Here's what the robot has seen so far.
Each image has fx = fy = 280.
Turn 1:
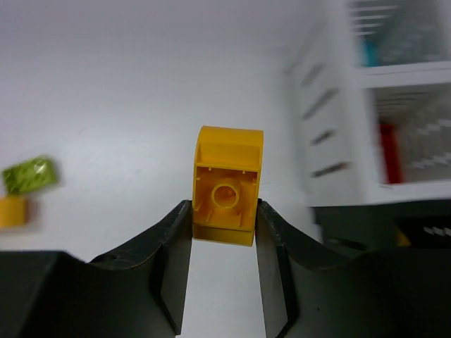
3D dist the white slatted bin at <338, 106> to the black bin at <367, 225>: 9.4 cm
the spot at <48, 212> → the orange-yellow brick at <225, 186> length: 26.7 cm
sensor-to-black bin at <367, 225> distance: 20.1 cm
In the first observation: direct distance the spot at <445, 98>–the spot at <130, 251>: 26.2 cm
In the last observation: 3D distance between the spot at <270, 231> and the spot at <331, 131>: 16.9 cm
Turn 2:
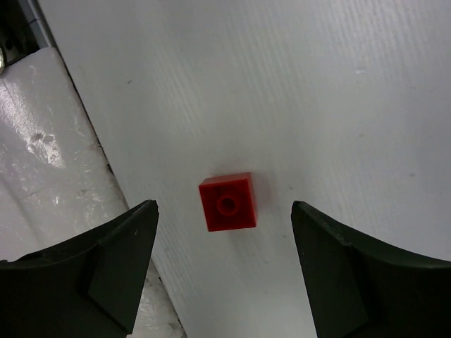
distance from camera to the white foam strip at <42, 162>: 21.9 cm
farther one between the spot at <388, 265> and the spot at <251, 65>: the spot at <251, 65>
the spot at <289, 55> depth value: 16.6 cm
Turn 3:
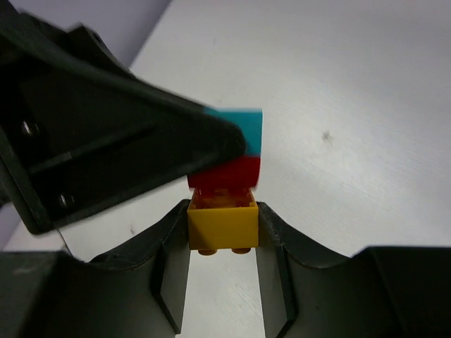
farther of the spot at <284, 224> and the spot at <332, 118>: the spot at <332, 118>
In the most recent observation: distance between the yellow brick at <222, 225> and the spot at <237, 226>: 0.7 cm
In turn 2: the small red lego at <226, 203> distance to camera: 17.6 cm
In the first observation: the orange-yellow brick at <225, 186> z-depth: 13.6 cm
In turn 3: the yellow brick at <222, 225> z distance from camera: 12.4 cm
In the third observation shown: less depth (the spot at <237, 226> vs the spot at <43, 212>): the spot at <43, 212>
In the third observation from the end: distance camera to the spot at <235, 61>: 34.2 cm
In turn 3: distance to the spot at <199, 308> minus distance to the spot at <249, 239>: 25.9 cm
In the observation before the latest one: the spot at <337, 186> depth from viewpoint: 17.8 cm
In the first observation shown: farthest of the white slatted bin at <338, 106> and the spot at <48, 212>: the spot at <48, 212>
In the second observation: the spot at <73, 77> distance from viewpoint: 19.8 cm
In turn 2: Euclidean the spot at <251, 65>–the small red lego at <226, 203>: 8.7 cm
